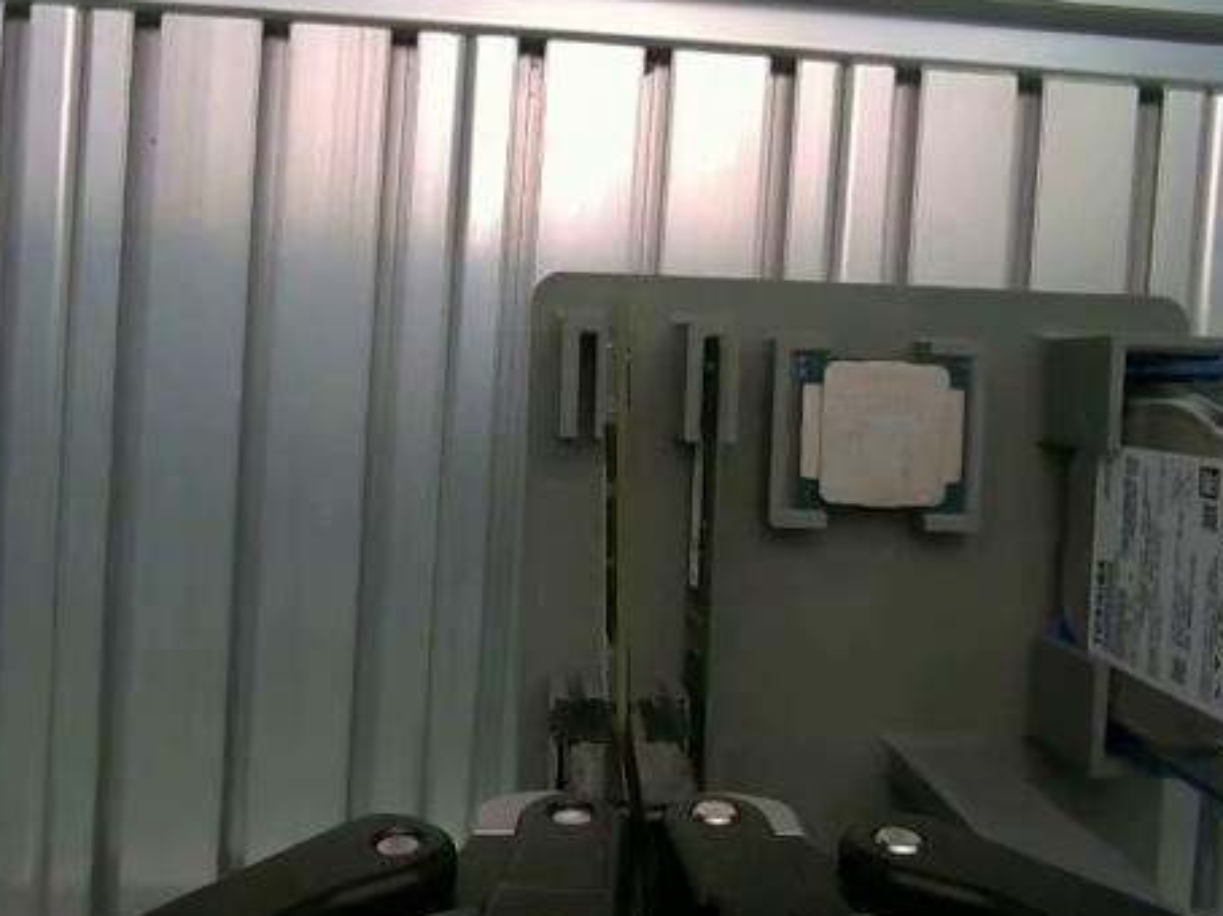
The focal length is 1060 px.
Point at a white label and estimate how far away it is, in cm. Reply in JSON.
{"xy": [1181, 524], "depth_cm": 26.9}
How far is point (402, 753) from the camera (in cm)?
33.4
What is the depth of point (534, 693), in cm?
32.5
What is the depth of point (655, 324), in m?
0.33
